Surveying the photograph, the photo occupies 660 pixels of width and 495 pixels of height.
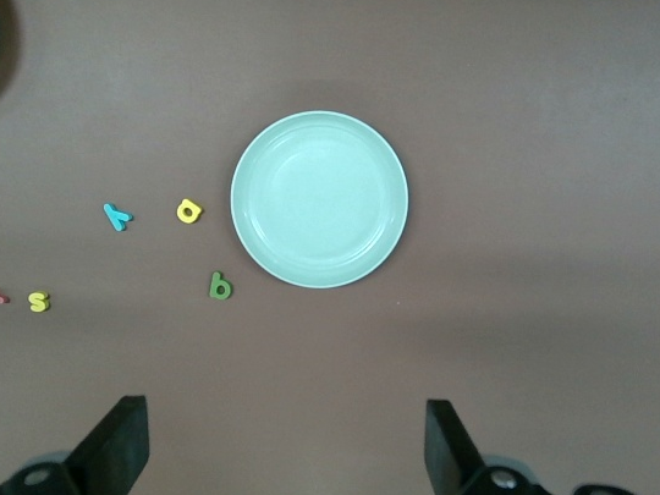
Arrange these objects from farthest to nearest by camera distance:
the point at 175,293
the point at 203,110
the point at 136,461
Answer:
the point at 175,293 > the point at 203,110 > the point at 136,461

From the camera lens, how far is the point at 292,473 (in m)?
0.622

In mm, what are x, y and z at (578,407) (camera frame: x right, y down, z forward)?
(311, 200, 597)

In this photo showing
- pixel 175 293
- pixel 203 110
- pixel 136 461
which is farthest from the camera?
pixel 175 293

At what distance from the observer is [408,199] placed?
55.2cm

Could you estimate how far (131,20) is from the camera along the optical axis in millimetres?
519

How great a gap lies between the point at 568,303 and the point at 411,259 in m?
0.198

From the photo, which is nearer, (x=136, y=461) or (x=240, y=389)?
(x=136, y=461)

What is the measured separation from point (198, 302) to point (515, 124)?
0.428m

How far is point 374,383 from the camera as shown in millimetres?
596

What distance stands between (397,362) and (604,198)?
0.310 m

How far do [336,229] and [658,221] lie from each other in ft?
1.231

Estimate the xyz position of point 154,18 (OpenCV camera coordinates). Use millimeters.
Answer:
(-197, -256, 518)

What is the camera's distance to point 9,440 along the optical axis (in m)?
0.621

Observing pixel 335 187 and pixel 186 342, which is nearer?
pixel 335 187

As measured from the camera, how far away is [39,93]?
535 mm

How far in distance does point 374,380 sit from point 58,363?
40.5 cm

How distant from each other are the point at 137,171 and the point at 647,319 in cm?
63.6

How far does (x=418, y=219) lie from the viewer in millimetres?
556

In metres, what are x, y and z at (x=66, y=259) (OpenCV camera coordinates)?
(-0.324, 0.015, 0.572)

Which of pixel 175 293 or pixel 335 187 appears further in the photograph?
pixel 175 293

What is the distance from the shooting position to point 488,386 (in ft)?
1.948

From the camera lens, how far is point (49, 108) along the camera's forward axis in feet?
1.765
